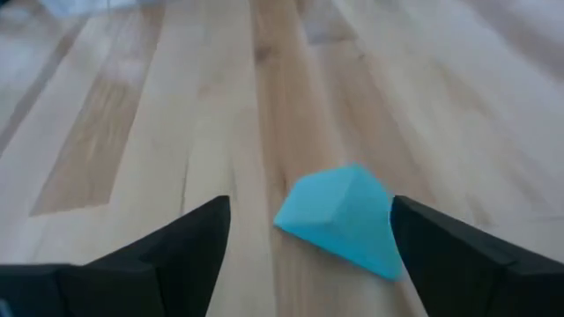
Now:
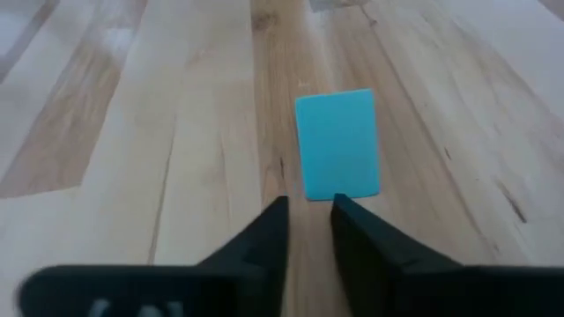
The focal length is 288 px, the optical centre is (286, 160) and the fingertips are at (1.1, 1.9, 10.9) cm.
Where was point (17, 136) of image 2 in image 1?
[49, 158]
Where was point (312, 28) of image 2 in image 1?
[309, 60]
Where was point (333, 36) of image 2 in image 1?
[328, 68]
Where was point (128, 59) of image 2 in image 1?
[144, 89]
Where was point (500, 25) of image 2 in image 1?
[471, 62]
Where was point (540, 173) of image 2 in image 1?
[504, 191]
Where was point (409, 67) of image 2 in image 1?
[394, 96]
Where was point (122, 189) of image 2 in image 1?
[146, 205]
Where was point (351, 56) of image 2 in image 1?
[344, 86]
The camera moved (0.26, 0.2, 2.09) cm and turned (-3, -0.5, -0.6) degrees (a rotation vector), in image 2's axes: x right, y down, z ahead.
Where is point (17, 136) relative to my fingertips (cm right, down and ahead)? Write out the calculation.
In image 1: (49, 158)
Lens distortion: small
Corrected for the turn = (49, 158) rotated by (3, 0.5, 0.6) degrees = (53, 141)
Disparity in x = 53 - 17 = 36 px
Pixels from centre = 53 - 286 = -233 px
Depth = (focal length · move right - pixels from centre · move ahead) / disparity = (288 · 0.26 - (-233) · 2.09) / 36 = (74.88 - (-486.97)) / 36 = 561.85 / 36 = 15.6 cm
Right of the camera ≈ -14.8 cm
Down from the camera ≈ -1.3 cm
Offset = (right, down, depth) - fingertips = (-14.8, -1.3, 15.6) - (1.1, 1.9, 10.9) = (-15.9, -3.2, 4.7) cm
Between the fingers? no
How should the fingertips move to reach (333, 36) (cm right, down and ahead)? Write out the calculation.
In image 1: (328, 68)
Lens distortion: small, but the parallax is too slight for a reliable depth
Depth by eye ≈ 17.6 cm
Right of the camera = (x - centre x) · depth / focal length = (333 - 286) · 17.6 / 288 = 2.9 cm
Down from the camera = (y - centre y) · depth / focal length = (36 - 160) · 17.6 / 288 = -7.6 cm
Offset = (right, down, depth) - fingertips = (2.9, -7.6, 17.6) - (1.1, 1.9, 10.9) = (1.8, -9.5, 6.7) cm
Between the fingers? no
